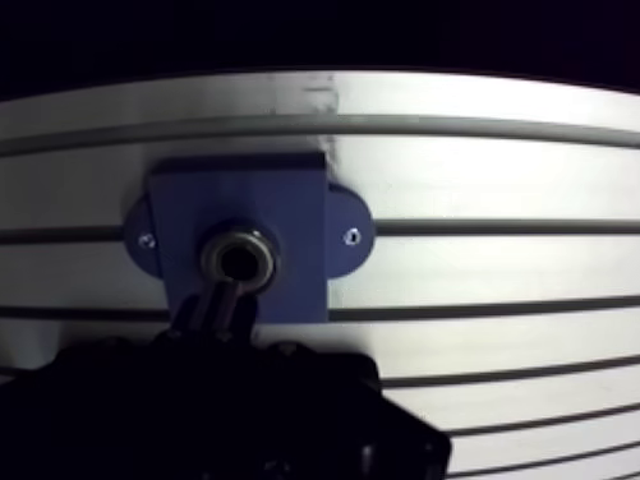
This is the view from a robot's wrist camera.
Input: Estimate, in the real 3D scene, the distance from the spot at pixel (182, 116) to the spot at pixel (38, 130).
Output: approx. 7 cm
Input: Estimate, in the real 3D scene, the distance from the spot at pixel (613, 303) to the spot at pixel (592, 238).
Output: approx. 6 cm
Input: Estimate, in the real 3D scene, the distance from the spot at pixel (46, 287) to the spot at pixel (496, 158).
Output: approx. 25 cm
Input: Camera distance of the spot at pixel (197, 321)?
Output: approx. 15 cm
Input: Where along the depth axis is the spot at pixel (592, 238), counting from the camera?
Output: approx. 24 cm
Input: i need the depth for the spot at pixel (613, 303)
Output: approx. 26 cm
